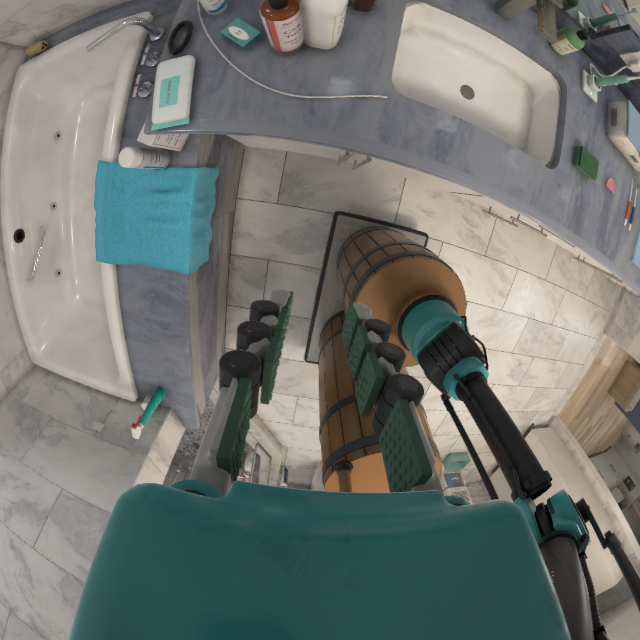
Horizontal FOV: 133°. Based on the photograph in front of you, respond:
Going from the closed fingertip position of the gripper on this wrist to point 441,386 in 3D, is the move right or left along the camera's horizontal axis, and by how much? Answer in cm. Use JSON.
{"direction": "right", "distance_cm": 26.7}

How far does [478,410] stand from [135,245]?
1097 mm

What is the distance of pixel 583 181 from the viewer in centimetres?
45.5

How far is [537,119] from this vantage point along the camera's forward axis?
473 millimetres

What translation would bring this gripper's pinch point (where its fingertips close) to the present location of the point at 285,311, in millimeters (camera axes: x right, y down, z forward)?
(-17, -9, -10)

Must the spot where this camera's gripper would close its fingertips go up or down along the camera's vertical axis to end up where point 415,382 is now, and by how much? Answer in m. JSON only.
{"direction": "down", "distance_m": 0.019}

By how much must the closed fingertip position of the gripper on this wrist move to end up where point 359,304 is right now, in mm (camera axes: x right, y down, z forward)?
(24, -13, 9)

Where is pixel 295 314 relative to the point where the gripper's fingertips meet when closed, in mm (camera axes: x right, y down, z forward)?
(-140, -36, 1435)

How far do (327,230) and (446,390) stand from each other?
105.9 cm

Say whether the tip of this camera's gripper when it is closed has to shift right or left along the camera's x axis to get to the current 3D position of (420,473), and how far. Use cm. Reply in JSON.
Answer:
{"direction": "right", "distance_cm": 2.8}

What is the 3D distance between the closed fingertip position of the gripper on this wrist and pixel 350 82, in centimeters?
54.3

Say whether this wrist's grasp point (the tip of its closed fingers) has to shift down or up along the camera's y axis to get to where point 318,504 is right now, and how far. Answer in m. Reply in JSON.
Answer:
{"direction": "down", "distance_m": 0.029}

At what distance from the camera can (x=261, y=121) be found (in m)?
0.441

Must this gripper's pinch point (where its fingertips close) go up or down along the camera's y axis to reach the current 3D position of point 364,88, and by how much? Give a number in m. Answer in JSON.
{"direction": "up", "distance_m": 0.465}

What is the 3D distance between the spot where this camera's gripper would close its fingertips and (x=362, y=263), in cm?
70.3

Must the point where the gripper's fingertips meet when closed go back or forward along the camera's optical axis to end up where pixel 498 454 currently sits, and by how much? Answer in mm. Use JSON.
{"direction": "forward", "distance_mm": 208}

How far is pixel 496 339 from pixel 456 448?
4.079 feet

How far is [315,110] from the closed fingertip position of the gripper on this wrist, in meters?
0.503

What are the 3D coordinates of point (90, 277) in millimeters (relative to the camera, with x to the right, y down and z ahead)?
(-1369, -254, 1239)

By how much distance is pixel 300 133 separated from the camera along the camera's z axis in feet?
1.498
